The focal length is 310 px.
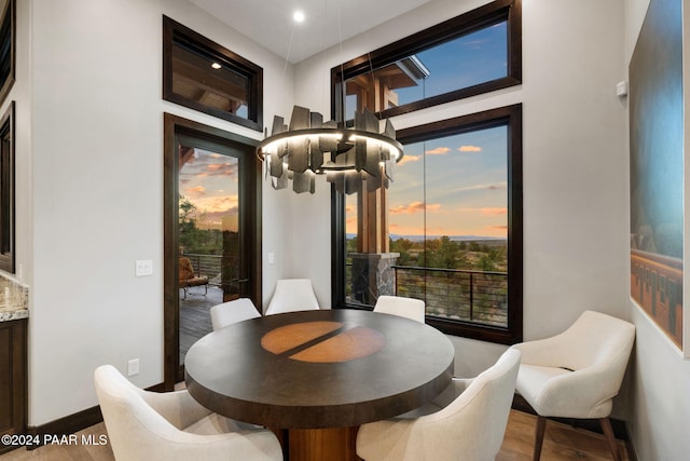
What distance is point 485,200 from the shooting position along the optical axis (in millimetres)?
2857

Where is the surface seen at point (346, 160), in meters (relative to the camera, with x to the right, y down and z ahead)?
(0.01, -0.46, 2.06)

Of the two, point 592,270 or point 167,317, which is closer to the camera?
point 592,270

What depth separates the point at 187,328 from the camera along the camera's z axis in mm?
3039

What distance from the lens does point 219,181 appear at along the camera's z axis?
336cm

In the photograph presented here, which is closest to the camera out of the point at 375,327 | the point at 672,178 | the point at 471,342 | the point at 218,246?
the point at 672,178

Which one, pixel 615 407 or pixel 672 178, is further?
pixel 615 407

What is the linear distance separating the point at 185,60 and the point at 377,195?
241 cm

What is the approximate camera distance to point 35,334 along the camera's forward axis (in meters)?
2.05

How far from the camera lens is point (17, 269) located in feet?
7.90

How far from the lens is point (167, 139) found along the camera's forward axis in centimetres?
276

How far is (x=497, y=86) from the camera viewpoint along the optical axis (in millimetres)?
2619

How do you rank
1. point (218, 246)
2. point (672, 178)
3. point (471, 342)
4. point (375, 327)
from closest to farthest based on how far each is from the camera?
point (672, 178) < point (375, 327) < point (471, 342) < point (218, 246)

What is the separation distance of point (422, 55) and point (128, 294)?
3.46m

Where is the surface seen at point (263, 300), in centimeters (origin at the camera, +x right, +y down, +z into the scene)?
(-94, 81, 361)

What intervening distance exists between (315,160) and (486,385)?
1295 millimetres

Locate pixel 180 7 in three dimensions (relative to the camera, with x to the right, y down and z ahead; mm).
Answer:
(-1530, -2077, 2914)

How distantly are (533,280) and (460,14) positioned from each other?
94.3 inches

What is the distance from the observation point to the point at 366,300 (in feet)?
12.0

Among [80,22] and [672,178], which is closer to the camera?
[672,178]

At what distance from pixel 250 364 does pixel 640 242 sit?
2.09m

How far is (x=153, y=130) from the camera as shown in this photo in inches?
106

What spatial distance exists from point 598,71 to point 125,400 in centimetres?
327
